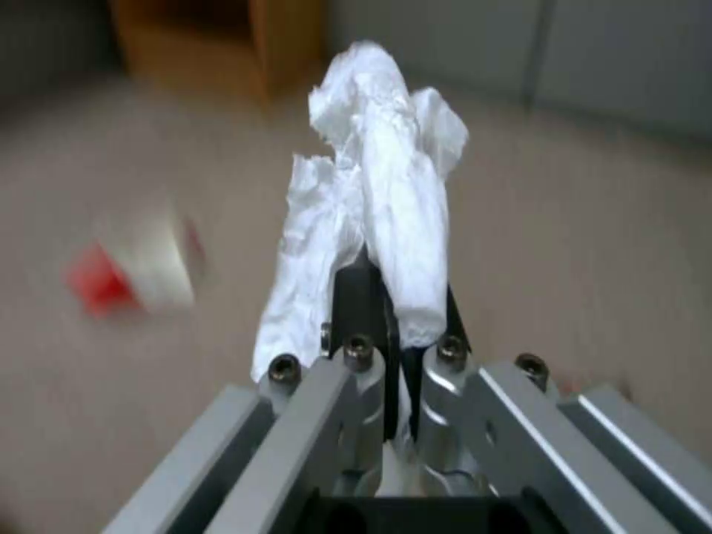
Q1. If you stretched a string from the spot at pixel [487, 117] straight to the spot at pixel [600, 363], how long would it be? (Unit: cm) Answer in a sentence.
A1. The real-world distance between the spot at pixel [487, 117] and the spot at pixel [600, 363] is approximately 54.5 centimeters.

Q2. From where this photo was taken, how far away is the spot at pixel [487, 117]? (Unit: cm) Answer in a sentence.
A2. From where the picture was taken, the spot at pixel [487, 117] is about 80.6 centimeters away.

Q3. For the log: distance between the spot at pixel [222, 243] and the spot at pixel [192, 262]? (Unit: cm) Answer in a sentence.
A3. As the crow flies, the spot at pixel [222, 243] to the spot at pixel [192, 262] is 4.2 centimeters.

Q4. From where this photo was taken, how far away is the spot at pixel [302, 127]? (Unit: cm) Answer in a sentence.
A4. From the lens, the spot at pixel [302, 127] is about 74.2 centimeters away.

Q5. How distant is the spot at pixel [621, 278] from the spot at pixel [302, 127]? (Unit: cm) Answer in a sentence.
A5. The direct distance between the spot at pixel [302, 127] and the spot at pixel [621, 278] works out to 57.6 centimeters.

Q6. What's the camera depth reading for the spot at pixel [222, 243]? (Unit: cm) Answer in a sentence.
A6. Measured from the camera, the spot at pixel [222, 243] is 47.7 centimeters away.

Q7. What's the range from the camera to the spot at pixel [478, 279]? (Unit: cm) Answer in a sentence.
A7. The range from the camera to the spot at pixel [478, 279] is 44.8 centimeters.

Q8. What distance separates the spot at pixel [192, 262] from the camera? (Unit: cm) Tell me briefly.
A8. The spot at pixel [192, 262] sits 45.2 centimeters from the camera.

